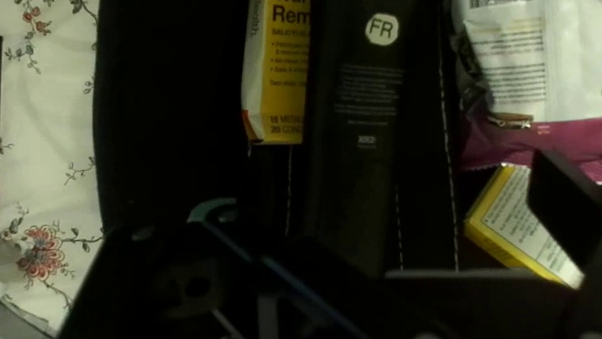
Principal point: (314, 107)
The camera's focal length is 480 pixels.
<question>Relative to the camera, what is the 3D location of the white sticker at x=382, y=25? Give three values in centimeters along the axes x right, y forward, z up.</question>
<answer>(2.6, 18.9, 3.3)</answer>
